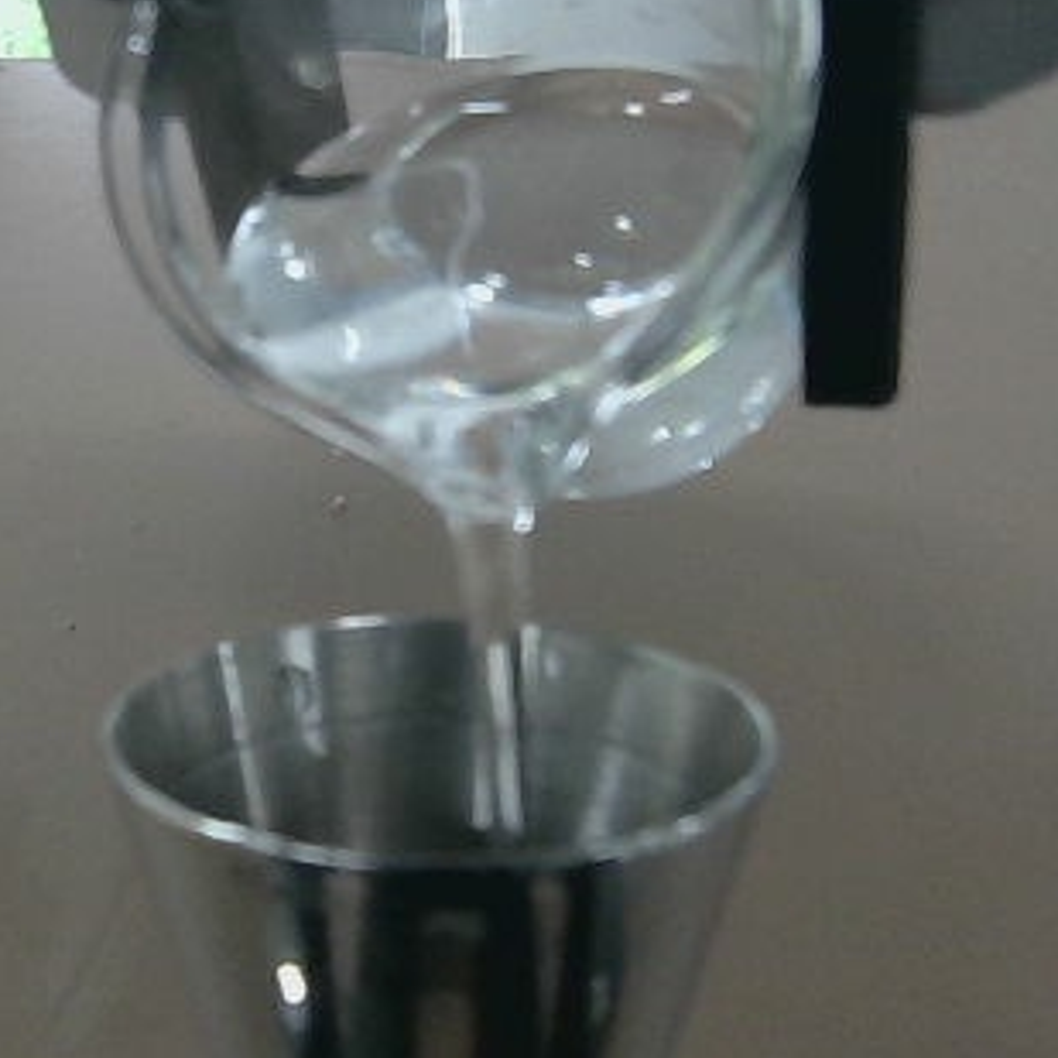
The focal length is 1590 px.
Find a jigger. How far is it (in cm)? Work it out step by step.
Position in the image: (443, 1001)
Edge pixels: (172, 924), (713, 924)
Size in pixels = 713 - 172 = 541 px
True size ≈ 3.8 cm
Distance = focal length * true size / size in pixels = 1590 * 3.8 / 541 = 11.2 cm
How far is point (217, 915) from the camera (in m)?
0.111
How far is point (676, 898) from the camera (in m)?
0.107
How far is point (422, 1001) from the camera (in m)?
0.105
